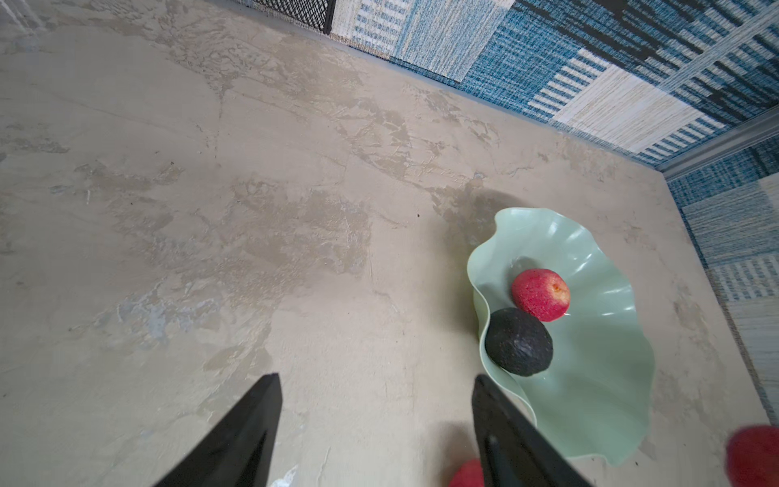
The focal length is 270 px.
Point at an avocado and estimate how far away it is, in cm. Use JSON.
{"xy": [517, 342], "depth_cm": 23.7}
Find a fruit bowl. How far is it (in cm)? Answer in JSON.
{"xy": [585, 399], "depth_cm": 28.0}
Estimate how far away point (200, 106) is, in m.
0.280
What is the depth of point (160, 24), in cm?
29.8
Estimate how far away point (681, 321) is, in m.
0.435
